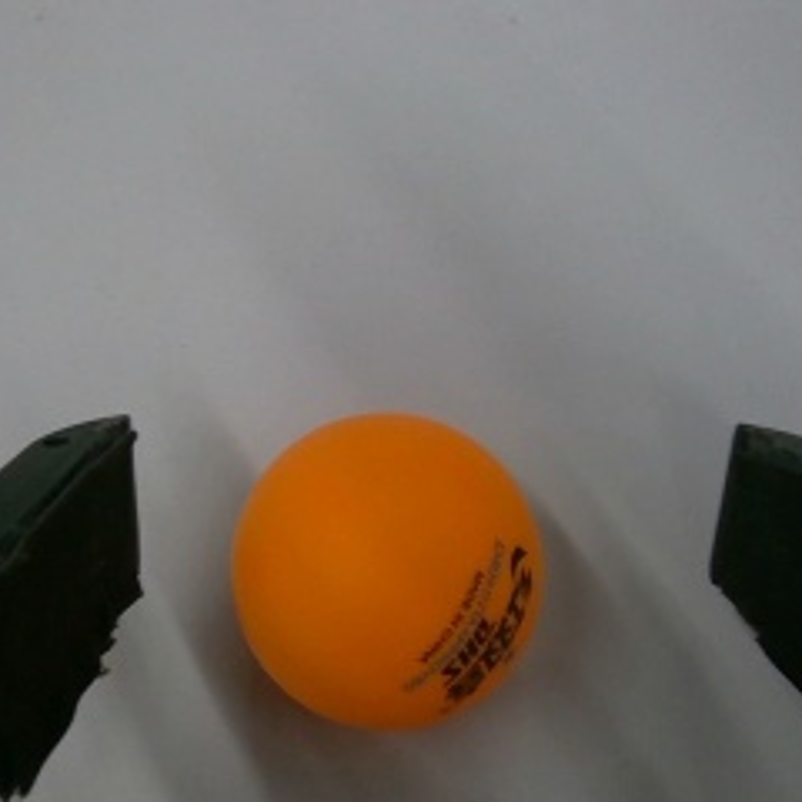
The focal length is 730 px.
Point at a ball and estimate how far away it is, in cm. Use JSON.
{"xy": [389, 569], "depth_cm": 7.8}
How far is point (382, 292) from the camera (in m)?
0.131
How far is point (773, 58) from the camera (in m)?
0.152
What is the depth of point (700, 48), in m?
0.153
